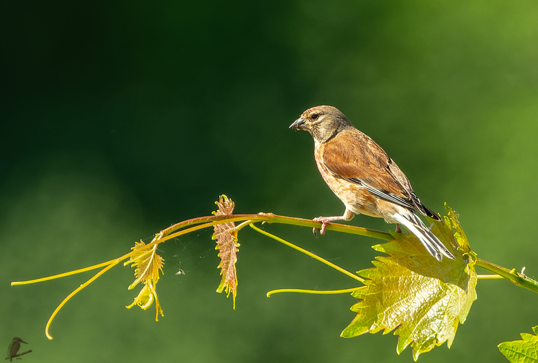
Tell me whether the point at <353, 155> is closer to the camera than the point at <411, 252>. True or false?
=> false
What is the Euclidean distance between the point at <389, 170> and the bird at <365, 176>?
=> 1.5 centimetres
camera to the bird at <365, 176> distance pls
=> 46.2 centimetres
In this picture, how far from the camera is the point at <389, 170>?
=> 46.3 centimetres
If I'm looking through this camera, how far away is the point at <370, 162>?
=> 46.8 centimetres
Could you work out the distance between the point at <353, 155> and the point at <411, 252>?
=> 12.6 centimetres
